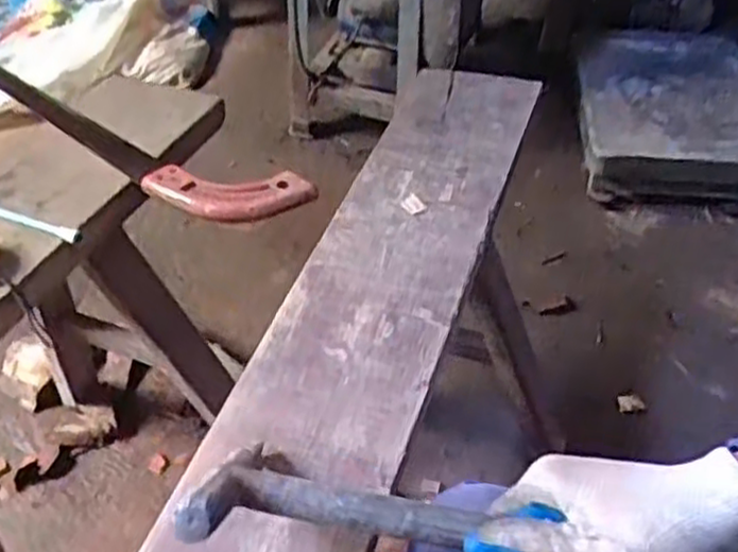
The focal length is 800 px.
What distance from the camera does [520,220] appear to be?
1.321 meters

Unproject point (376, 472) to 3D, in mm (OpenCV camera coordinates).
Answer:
(5, 128, 515)

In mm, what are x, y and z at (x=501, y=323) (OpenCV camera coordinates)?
(138, 49, 836)

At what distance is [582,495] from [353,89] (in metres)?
1.196

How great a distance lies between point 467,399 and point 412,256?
0.423 metres

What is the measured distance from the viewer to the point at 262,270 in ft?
4.355

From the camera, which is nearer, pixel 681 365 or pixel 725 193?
pixel 681 365

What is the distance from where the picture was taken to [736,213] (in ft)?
4.383

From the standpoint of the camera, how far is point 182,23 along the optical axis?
1817mm

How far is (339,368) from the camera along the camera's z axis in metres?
0.581

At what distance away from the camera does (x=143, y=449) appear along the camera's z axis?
1.117 m

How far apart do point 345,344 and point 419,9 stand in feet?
2.966

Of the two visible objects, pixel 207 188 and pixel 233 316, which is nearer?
pixel 207 188

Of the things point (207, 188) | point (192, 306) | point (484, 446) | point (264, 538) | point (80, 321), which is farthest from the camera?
point (192, 306)

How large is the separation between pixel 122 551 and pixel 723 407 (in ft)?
2.716

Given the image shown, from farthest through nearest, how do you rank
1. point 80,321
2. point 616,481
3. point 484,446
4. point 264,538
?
point 484,446 > point 80,321 > point 264,538 > point 616,481

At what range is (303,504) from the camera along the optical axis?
1.373 feet

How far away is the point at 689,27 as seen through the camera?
1590 mm

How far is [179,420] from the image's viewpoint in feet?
3.761

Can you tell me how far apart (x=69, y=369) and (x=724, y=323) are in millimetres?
919

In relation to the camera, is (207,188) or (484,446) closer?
(207,188)

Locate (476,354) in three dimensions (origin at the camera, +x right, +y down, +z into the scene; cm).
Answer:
(12.8, 9.3, 95.2)

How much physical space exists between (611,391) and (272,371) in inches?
25.56
